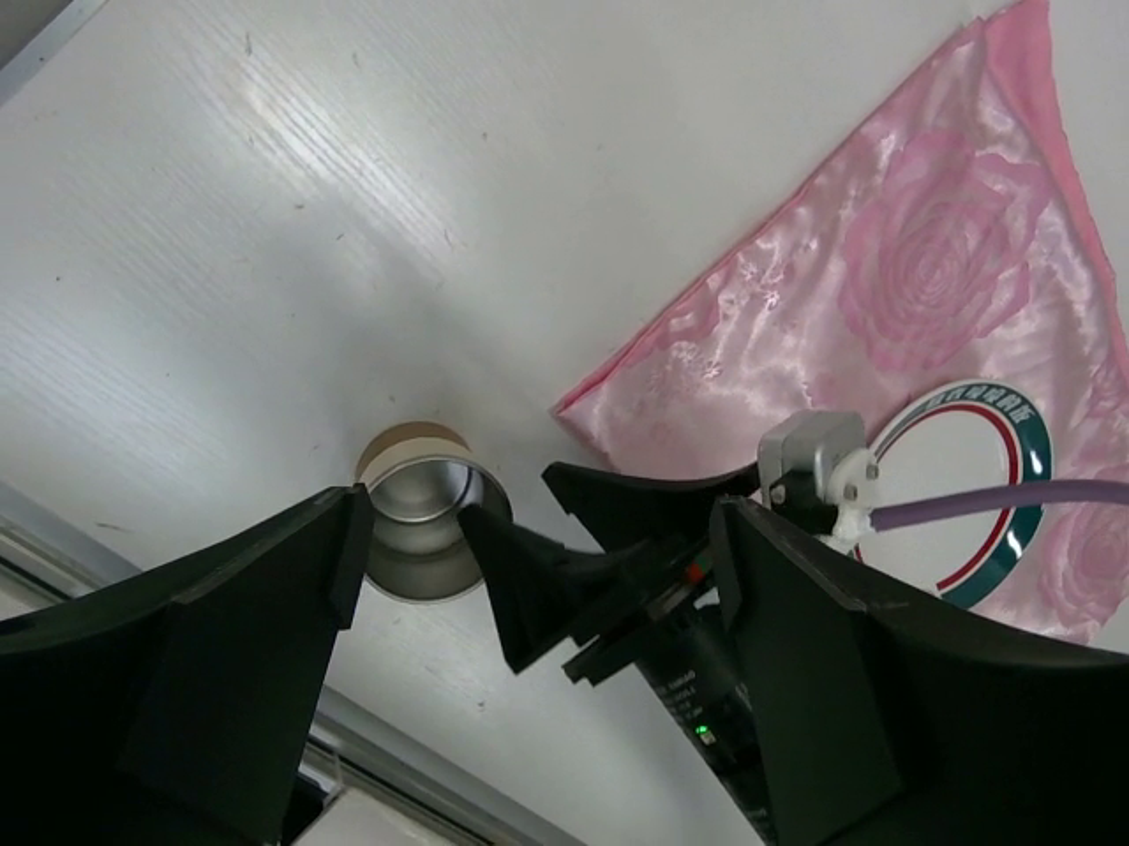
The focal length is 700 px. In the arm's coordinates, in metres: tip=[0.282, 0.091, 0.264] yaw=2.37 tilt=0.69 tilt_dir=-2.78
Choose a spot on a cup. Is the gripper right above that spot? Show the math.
Cup: pixel (418, 519)
Going straight down, the gripper lands at: (404, 343)
Error right in the picture ~ 0.000 m
Error up in the picture ~ -0.093 m
Picture right, in the arm's axes = (cos(yaw), sin(yaw)) = (cos(2.37), sin(2.37)) = (-0.717, 0.697)
Picture up, in the arm's axes = (-sin(yaw), cos(yaw)) = (-0.697, -0.717)
Move = error right * picture right + error up * picture up = 0.000 * (-0.717, 0.697) + (-0.093) * (-0.697, -0.717) = (0.065, 0.067) m
New position = tip + move = (0.282, 0.091) + (0.065, 0.067) = (0.347, 0.158) m
Distance to move = sqrt(0.065**2 + 0.067**2) = 0.093 m
Lined up (within 0.02 m)? 0.093 >= 0.02, so no
